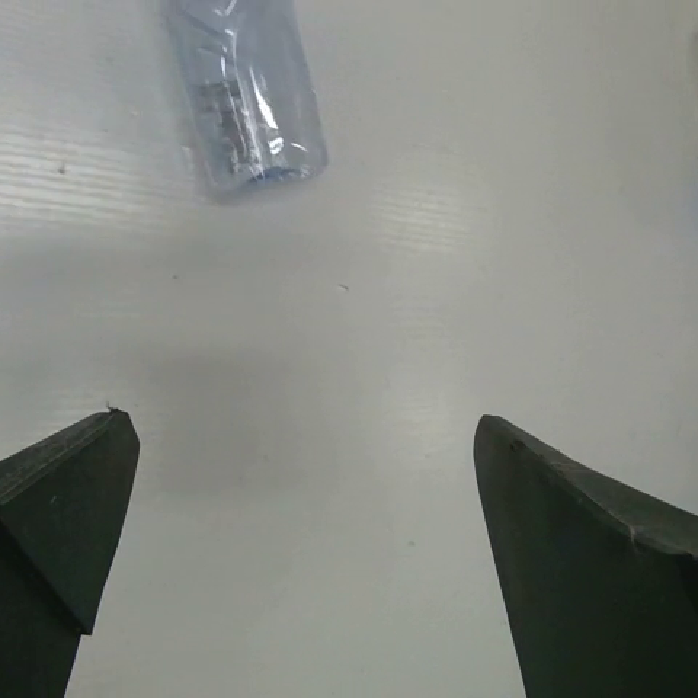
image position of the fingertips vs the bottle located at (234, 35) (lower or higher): lower
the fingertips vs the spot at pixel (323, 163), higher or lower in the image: lower
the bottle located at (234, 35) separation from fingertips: 9.0 in
